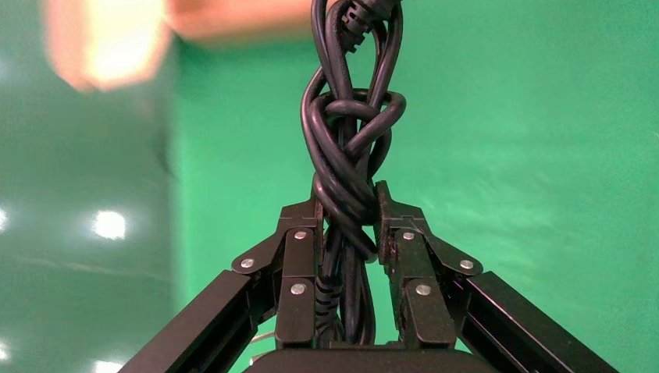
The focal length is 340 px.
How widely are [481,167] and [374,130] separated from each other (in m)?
0.25

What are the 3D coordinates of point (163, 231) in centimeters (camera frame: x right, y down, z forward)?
(-20.1, 5.5, 41.0)

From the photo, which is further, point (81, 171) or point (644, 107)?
point (81, 171)

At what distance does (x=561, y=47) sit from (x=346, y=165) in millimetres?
305

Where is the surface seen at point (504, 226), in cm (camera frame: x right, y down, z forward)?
(17.9, 4.1, 34.5)

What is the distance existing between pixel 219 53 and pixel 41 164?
27.8cm

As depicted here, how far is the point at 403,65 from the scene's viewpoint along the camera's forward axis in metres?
0.34

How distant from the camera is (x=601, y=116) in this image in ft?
1.05

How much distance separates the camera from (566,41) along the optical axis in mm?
317

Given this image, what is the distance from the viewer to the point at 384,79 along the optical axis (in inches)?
5.56

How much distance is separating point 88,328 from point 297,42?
0.45 meters

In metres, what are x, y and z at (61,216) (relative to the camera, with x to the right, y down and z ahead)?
(-0.344, 0.039, 0.432)

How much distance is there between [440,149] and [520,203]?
3.79 inches

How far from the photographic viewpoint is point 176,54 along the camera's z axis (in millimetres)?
379

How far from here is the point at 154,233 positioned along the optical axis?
41.2cm

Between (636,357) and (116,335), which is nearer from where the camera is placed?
(636,357)

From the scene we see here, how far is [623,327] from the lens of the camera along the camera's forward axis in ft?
1.10

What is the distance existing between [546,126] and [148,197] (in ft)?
1.45

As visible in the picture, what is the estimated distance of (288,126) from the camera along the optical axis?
0.37 meters

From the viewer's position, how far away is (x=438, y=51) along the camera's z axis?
33.7 centimetres
